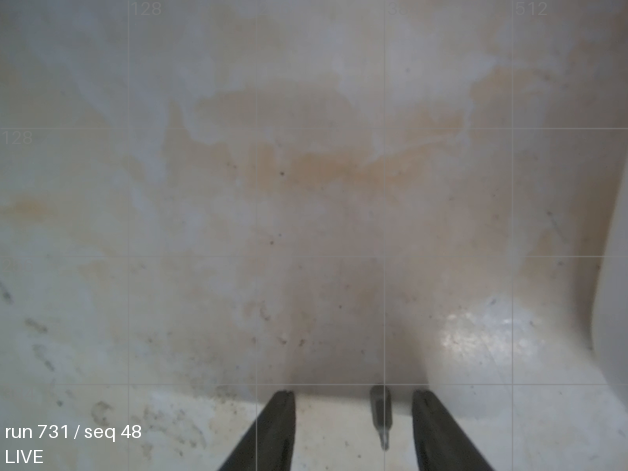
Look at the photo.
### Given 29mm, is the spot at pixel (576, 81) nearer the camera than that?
no

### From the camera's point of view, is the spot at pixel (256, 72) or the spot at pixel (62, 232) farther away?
spot at pixel (62, 232)

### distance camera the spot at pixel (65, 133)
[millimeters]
86

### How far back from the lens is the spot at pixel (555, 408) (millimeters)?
80

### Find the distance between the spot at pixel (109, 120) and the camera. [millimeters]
82

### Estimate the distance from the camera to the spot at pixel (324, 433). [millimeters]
98

